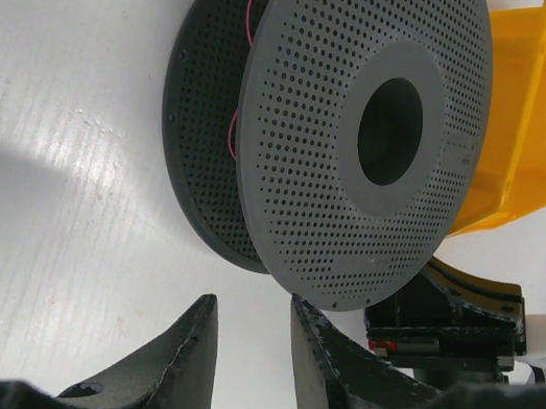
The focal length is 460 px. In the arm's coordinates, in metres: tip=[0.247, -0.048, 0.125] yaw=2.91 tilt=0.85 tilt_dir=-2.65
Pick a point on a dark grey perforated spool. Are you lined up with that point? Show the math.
Dark grey perforated spool: pixel (352, 196)
Going straight down, the gripper lands at: (120, 228)
Error right in the picture: about 0.093 m
Error up in the picture: about 0.015 m
Picture right, in the arm's axes = (cos(yaw), sin(yaw)) = (cos(2.91), sin(2.91)) = (-0.973, 0.230)
Picture up, in the arm's axes = (-sin(yaw), cos(yaw)) = (-0.230, -0.973)
Move = error right * picture right + error up * picture up = 0.093 * (-0.973, 0.230) + 0.015 * (-0.230, -0.973) = (-0.094, 0.007) m
New position = tip + move = (0.247, -0.048) + (-0.094, 0.007) = (0.153, -0.041) m
Distance to move = sqrt((-0.094)^2 + 0.007^2) = 0.094 m
Lined up (within 0.02 m)? 0.094 >= 0.02, so no
